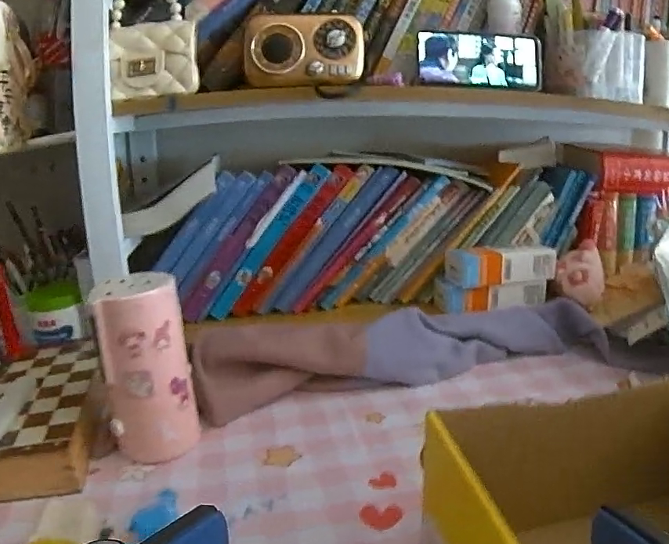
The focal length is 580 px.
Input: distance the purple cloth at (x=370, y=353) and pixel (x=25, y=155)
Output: Roughly 65.7 cm
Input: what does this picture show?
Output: a messy desk in front of shelves packed with books and small items.
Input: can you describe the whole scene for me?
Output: it's a cluttered desk with a pink checked tablecloth, holding a pink cylinder, a folded cloth, a checkered wooden box and an open yellow box. behind it are shelves with a row of leaning colorful books, and the upper shelf has a small bag, a retro-looking radio and a phone playing a video.
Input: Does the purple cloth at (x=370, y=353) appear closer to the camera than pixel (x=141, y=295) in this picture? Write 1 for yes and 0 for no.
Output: 0
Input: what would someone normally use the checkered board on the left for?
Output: it's normally used for playing chess or checkers.
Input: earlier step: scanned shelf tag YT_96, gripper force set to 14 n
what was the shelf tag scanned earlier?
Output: the shelf tag scanned was YT_96.
